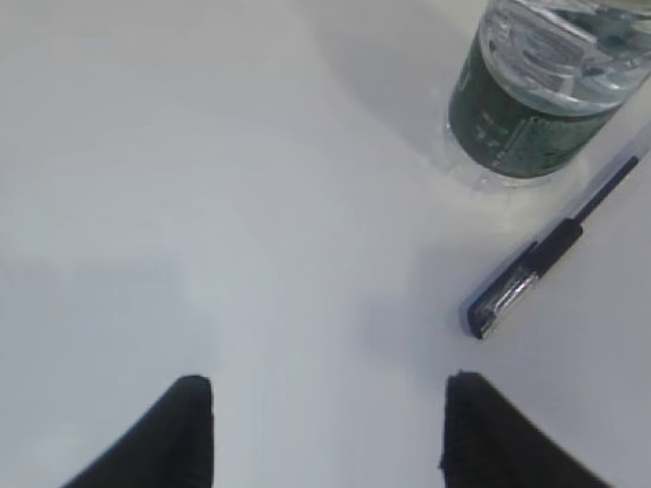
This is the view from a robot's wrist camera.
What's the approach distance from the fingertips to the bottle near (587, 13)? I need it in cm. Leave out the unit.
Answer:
11.7
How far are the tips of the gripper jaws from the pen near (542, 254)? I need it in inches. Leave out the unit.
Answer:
8.0
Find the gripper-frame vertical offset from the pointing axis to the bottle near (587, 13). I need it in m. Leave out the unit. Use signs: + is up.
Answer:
0.064
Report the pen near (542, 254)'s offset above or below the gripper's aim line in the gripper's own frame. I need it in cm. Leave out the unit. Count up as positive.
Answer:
-3.7
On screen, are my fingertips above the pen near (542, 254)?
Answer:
no
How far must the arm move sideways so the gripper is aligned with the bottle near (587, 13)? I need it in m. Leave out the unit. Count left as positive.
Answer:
-0.079
